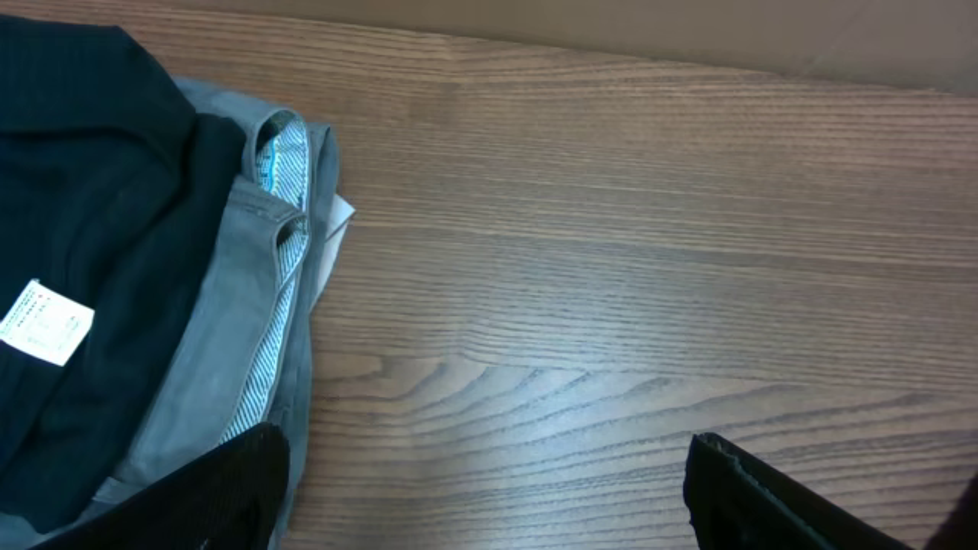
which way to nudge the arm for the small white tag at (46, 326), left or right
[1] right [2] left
[2]
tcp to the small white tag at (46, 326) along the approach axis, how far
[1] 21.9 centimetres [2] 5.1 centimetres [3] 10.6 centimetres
[3]
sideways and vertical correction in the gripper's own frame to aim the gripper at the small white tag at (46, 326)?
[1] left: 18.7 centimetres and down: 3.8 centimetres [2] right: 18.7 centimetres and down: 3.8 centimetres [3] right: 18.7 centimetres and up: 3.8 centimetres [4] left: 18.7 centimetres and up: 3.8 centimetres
[1]
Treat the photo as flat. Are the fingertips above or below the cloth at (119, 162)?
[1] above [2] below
[2]
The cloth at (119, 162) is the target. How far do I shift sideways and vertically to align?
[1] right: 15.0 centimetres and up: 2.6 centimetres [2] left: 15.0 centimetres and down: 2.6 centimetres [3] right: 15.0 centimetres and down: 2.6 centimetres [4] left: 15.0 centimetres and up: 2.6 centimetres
[4]
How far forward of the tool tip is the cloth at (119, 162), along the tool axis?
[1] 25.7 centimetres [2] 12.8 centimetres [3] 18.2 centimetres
[2]
